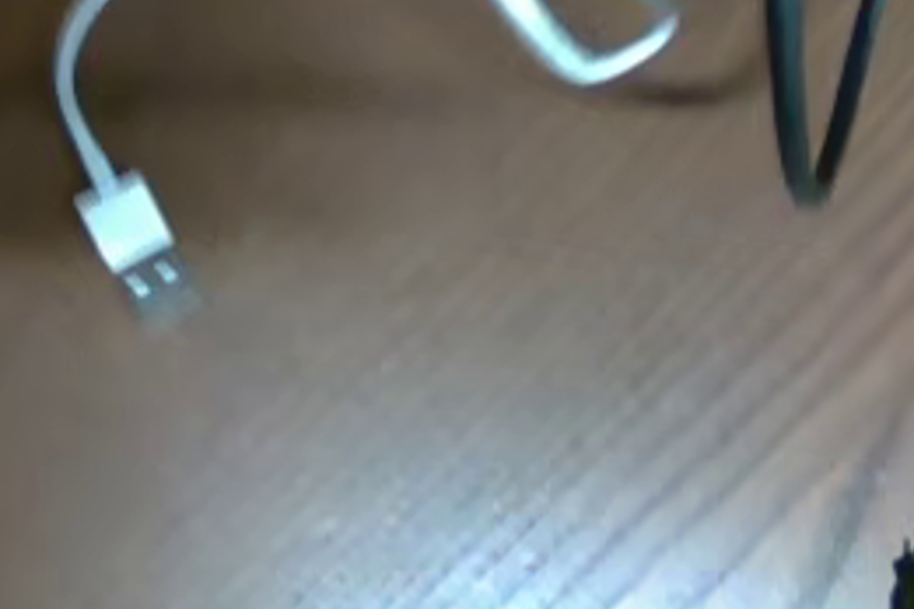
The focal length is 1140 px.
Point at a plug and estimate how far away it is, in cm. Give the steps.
Pixel: (120, 211)
Endpoints: (106, 186), (172, 317)
Size in the image = √((172 − 106)² + (317 − 186)²) = 147 px
True size ≈ 2.8 cm
Depth = focal length × true size / size in the image = 1140 × 2.8 / 147 = 21.7 cm
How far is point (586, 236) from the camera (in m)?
0.239
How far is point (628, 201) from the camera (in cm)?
24.1
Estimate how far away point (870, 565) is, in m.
0.245
